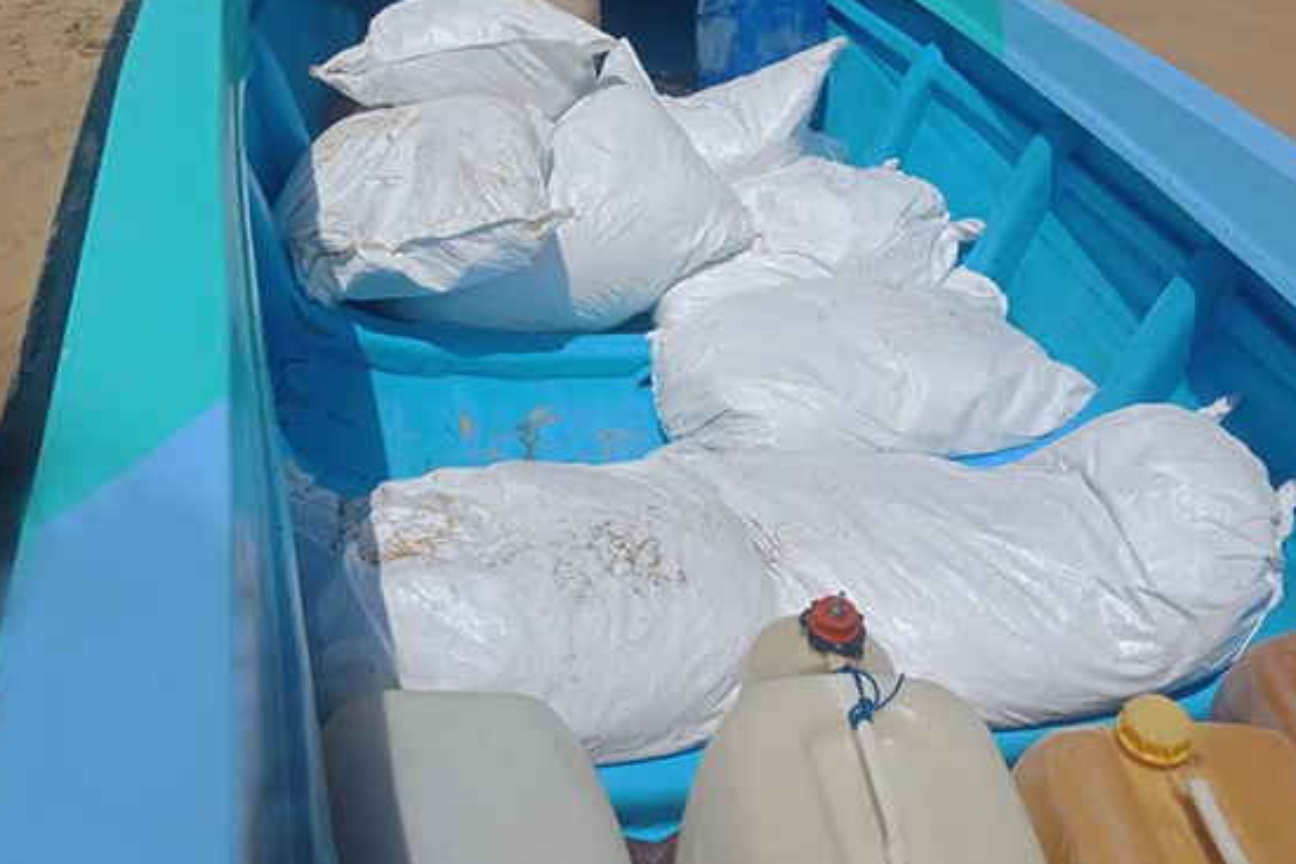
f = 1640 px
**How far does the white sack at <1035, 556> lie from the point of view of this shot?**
Looking through the camera, the white sack at <1035, 556> is about 209 cm away.

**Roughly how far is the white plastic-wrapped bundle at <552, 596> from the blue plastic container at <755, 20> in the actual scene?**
Measured in 3D, the distance from the white plastic-wrapped bundle at <552, 596> to the blue plastic container at <755, 20> is 220 cm.

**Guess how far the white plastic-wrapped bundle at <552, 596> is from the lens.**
From the look of it, the white plastic-wrapped bundle at <552, 596> is 191 cm from the camera.

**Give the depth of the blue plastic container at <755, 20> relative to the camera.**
Along the camera's viewing axis, the blue plastic container at <755, 20> is 382 cm out.

